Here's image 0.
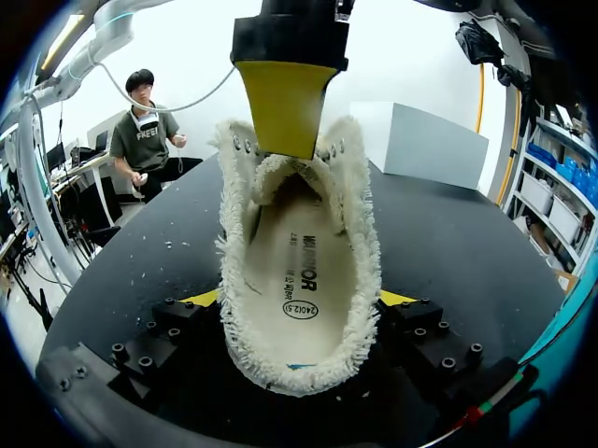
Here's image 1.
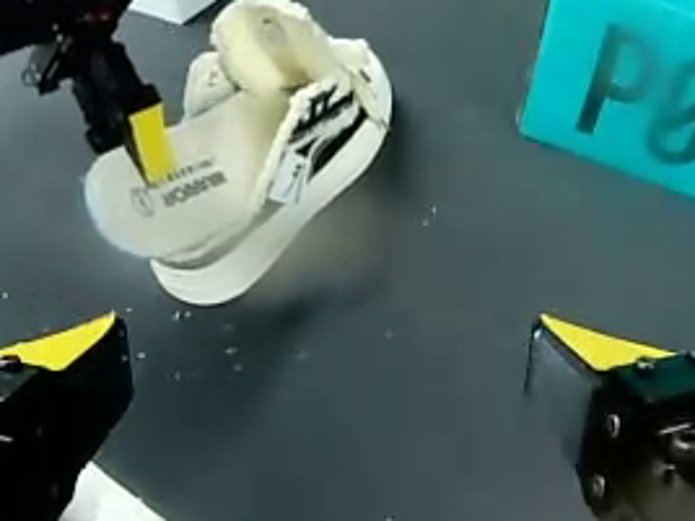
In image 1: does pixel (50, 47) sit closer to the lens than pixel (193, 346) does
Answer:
yes
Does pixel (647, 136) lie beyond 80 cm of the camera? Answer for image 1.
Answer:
no
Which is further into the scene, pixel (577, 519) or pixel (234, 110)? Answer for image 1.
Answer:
pixel (234, 110)
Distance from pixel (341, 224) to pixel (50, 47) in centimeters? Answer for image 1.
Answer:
22.8 cm
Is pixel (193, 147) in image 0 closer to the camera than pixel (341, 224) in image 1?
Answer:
no
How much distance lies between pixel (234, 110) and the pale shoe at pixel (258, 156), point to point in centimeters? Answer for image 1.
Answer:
3.4 cm
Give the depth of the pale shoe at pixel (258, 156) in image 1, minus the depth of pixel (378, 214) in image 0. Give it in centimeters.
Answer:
11.5 cm
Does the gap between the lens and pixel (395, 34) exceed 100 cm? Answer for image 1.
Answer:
no
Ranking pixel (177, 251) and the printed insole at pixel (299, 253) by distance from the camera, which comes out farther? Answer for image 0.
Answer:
pixel (177, 251)
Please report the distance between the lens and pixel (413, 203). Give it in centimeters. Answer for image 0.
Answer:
25.1 cm
